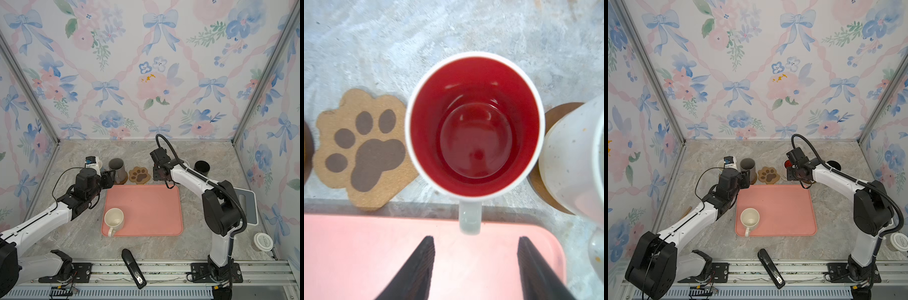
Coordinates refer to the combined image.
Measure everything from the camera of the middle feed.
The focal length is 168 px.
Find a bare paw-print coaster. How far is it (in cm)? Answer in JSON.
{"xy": [363, 148], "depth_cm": 18.5}
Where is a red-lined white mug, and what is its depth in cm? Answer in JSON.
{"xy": [474, 124], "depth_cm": 17.6}
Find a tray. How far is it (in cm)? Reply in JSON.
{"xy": [326, 254], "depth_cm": 18.1}
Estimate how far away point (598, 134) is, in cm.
8.1
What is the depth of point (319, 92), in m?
0.198
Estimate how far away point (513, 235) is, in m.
0.177
